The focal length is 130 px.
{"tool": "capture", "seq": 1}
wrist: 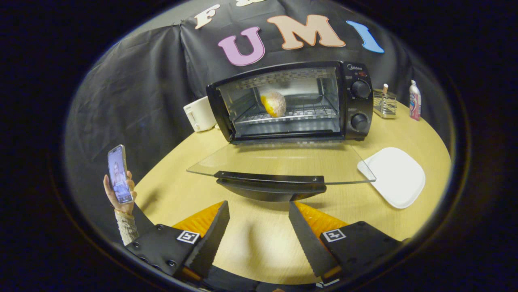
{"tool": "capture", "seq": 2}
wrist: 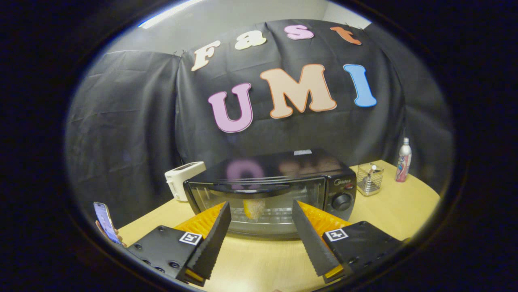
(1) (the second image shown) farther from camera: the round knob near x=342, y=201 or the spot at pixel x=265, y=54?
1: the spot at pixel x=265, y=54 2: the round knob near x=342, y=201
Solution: 1
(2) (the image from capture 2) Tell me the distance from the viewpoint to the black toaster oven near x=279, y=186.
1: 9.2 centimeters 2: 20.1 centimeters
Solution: 2
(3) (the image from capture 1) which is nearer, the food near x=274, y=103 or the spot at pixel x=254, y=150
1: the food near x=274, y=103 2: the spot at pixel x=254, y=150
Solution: 1
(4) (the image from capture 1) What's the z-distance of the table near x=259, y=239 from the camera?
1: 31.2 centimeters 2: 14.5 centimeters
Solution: 2
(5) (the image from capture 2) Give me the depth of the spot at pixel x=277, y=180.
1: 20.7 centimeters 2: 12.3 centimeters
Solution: 1
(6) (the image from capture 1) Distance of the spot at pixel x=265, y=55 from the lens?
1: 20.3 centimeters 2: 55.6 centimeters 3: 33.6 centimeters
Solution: 2
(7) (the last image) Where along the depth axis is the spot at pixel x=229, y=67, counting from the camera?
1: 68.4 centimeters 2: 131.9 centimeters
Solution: 1
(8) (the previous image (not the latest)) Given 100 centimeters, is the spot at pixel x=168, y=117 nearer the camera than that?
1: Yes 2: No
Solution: 1
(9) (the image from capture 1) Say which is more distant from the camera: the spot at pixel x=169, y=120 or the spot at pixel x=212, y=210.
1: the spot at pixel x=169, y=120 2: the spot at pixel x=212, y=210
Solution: 1
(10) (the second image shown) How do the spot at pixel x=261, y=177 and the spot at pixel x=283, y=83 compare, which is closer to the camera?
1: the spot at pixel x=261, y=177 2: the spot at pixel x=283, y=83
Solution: 1
